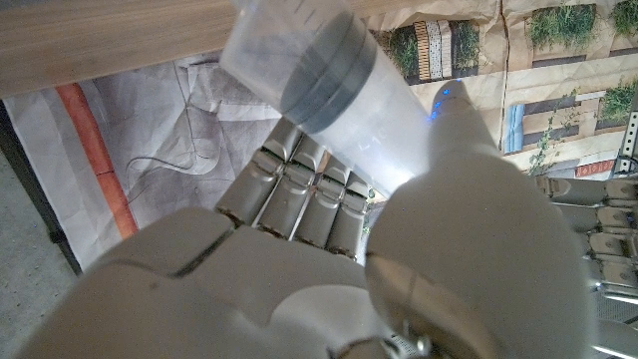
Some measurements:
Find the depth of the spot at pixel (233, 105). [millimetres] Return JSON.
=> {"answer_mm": 493}
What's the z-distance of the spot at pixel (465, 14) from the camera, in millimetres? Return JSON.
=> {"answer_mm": 529}
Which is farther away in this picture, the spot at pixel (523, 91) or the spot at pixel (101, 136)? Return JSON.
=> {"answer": "spot at pixel (523, 91)"}
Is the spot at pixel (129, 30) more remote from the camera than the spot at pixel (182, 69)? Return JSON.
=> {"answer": false}
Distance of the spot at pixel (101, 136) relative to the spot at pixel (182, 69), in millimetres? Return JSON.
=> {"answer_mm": 218}
